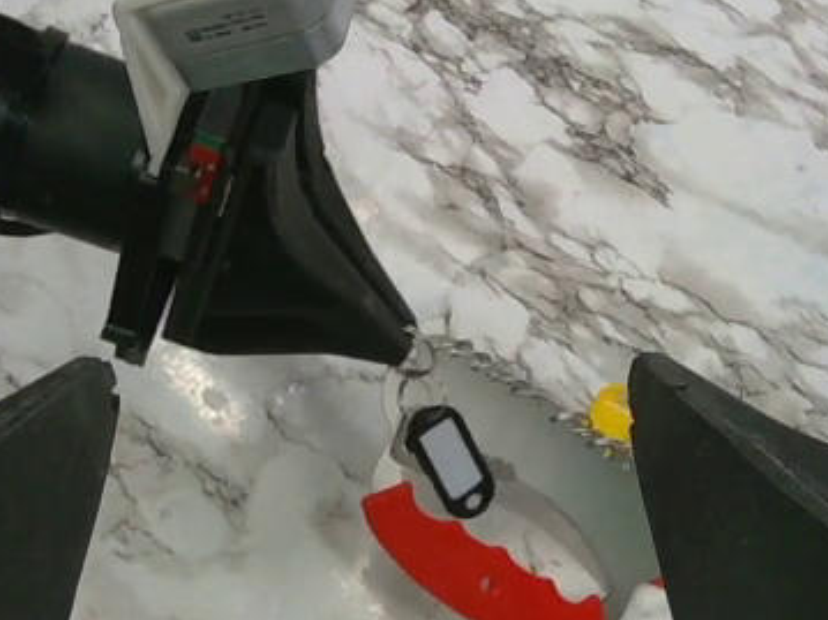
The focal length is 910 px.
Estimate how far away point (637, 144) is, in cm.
49.6
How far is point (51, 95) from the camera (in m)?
0.247
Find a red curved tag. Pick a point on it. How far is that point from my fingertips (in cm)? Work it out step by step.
Where the fingertips would meet: pixel (365, 378), depth ≈ 14.9 cm
Red curved tag: pixel (471, 575), depth ≈ 36.0 cm
Forward = object depth - fingertip depth = 36.0 - 14.9 = 21.1 cm
Right of the fingertips ≈ 3.3 cm
Down from the fingertips ≈ 10.6 cm
Straight-line distance = √(forward² + right² + down²) = √(21.1² + 3.3² + 10.6²) = 23.8 cm
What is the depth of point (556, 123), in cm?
50.2
